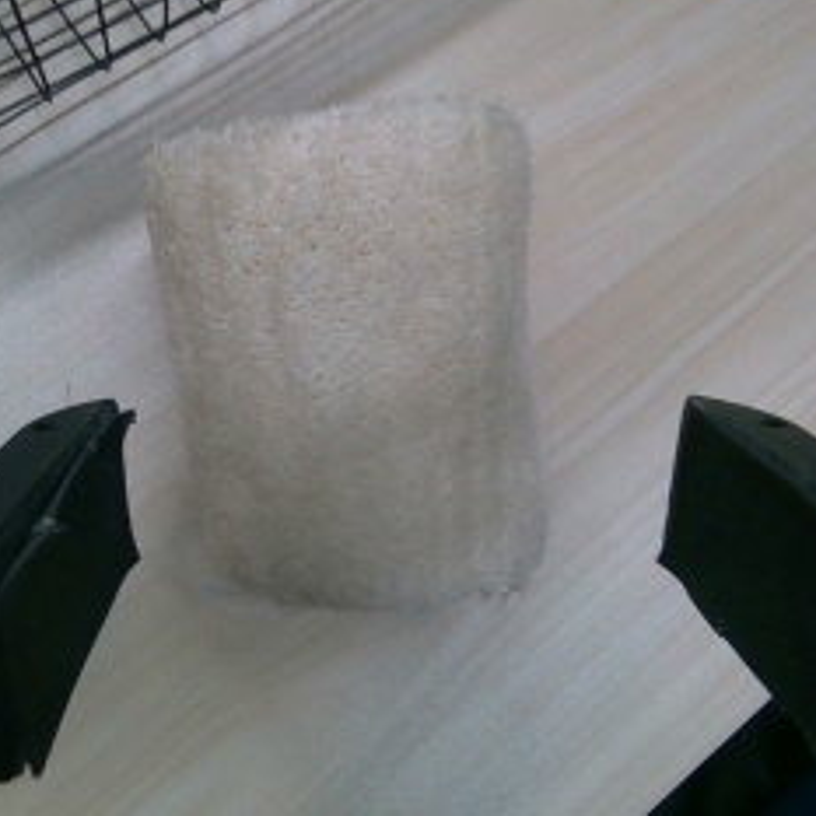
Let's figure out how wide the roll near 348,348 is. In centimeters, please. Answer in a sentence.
The width of the roll near 348,348 is 5.5 centimeters.
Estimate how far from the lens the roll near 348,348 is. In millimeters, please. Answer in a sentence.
Seen from the camera, the roll near 348,348 lies at a depth of 108 millimeters.
